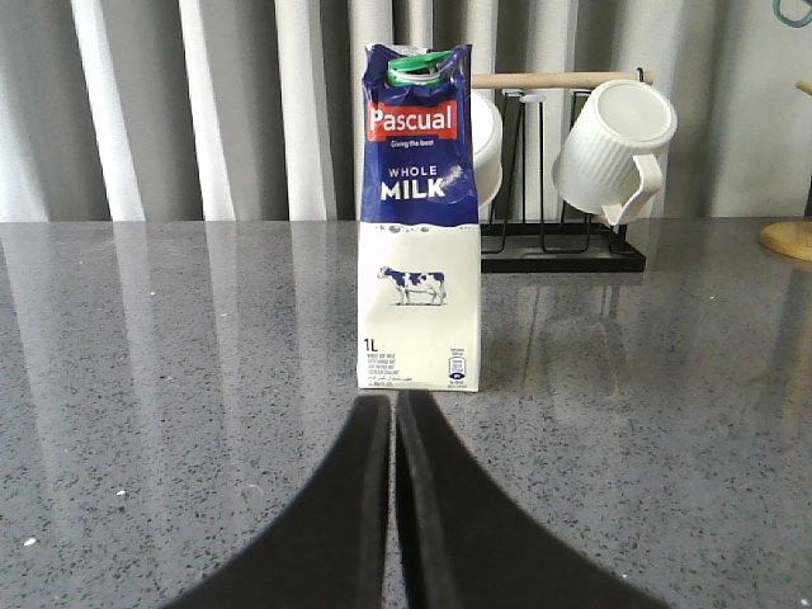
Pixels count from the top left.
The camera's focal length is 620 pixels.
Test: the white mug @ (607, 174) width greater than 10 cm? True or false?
false
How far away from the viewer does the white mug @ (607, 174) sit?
53 cm
